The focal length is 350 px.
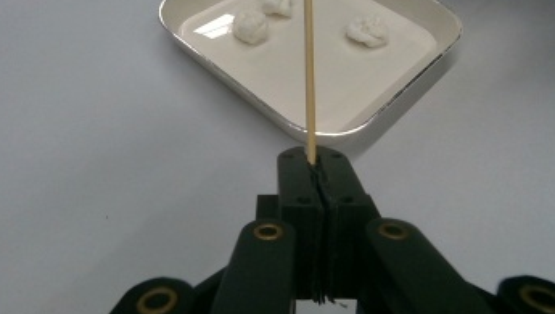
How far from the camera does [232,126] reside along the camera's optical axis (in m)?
0.187

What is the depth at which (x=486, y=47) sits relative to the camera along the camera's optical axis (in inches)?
9.41

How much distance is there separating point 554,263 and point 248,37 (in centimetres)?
19.4

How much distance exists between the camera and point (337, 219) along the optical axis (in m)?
0.076

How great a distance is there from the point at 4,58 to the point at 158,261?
165 mm

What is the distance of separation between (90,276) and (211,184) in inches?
2.47

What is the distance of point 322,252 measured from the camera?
0.080 meters

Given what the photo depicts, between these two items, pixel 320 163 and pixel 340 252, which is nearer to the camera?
pixel 340 252

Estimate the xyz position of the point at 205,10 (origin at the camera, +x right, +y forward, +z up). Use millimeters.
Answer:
(-50, 237, 100)

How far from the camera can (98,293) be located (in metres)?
0.136

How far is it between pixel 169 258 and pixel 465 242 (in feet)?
0.431

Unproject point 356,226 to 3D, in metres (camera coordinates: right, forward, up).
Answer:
(0.017, 0.077, -0.015)

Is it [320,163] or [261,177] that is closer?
[320,163]

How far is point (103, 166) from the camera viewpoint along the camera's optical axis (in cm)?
16.8

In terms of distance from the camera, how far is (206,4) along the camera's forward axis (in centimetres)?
23.7

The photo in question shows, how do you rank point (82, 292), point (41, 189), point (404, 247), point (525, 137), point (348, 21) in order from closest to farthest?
point (404, 247) → point (82, 292) → point (41, 189) → point (525, 137) → point (348, 21)

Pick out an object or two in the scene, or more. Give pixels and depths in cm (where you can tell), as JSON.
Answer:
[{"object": "tray", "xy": [414, 66]}, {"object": "skewer", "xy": [309, 60]}, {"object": "lumps", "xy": [250, 26], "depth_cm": 21.3}]

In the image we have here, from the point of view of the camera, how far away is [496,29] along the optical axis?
0.825 feet
